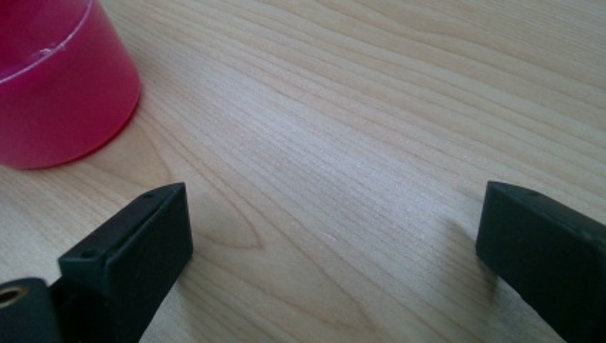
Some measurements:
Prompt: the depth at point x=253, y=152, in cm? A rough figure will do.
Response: 11 cm

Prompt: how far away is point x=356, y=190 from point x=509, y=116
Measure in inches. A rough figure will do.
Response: 3 in

